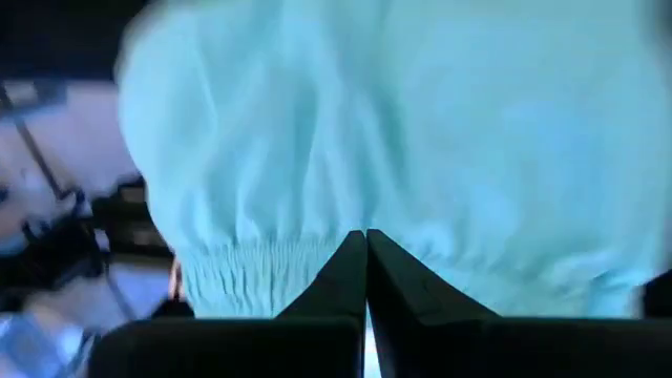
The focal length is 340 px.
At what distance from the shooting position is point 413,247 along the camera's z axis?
0.717ft

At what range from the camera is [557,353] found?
3.5 cm

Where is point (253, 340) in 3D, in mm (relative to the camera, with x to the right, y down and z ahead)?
(-8, 15, 35)

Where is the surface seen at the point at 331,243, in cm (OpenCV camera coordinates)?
(-0.2, 3.4, 22.2)

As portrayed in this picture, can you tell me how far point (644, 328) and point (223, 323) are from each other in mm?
43

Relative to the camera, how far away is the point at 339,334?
0.034m

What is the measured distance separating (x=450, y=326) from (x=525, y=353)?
0.62 inches

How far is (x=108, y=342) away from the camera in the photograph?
35 mm

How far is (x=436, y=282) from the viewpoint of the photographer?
6.8cm

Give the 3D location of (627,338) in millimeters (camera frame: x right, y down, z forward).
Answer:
(30, 15, 35)

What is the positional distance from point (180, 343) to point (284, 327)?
0.035 feet

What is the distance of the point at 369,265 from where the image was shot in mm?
88

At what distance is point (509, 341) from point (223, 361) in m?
0.030

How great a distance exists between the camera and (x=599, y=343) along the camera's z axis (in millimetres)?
35

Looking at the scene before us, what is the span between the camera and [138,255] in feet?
1.509

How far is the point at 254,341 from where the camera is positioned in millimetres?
35
